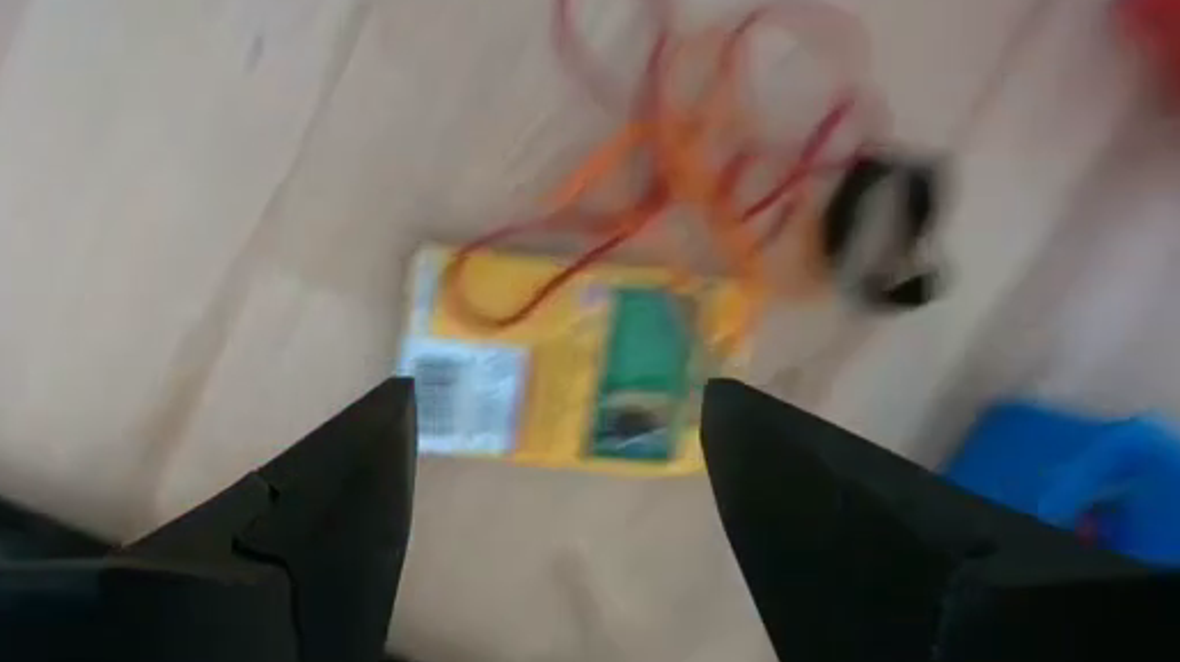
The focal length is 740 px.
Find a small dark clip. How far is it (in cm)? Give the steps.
Location: (883, 218)
Edge pixels: (878, 307), (885, 151)
Size in pixels = √((885 - 878)² + (307 - 151)²) = 156 px
Physical size ≈ 5.3 cm
Distance = focal length × physical size / size in pixels = 740 × 5.3 / 156 = 25.1 cm
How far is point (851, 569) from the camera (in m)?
0.07
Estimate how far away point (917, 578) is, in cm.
6.1
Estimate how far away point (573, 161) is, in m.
0.24
